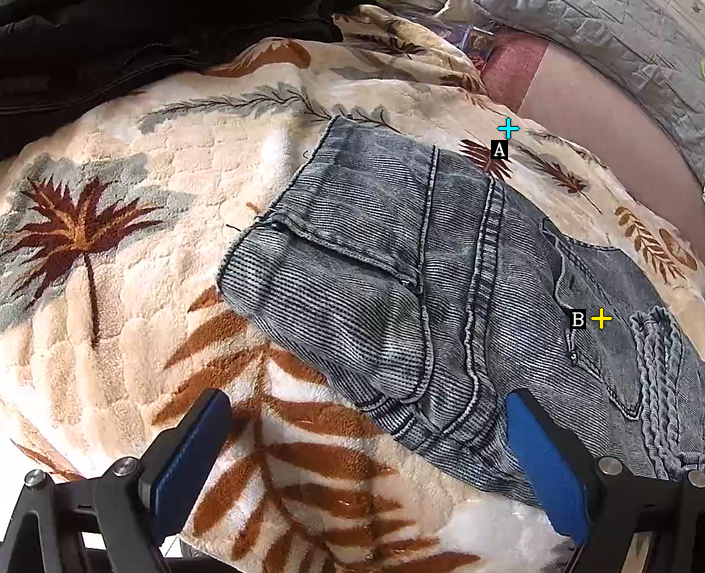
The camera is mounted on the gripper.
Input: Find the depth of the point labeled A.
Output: about 44.8 cm
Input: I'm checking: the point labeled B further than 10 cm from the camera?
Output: yes
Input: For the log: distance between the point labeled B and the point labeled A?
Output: about 37.6 cm
